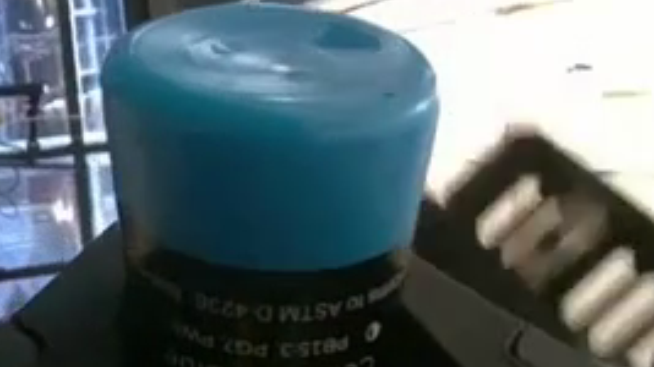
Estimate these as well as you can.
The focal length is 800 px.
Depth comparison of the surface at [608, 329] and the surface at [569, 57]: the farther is the surface at [569, 57].
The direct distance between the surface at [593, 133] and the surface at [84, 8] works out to 2.49 m.
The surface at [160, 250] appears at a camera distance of 0.08 m.
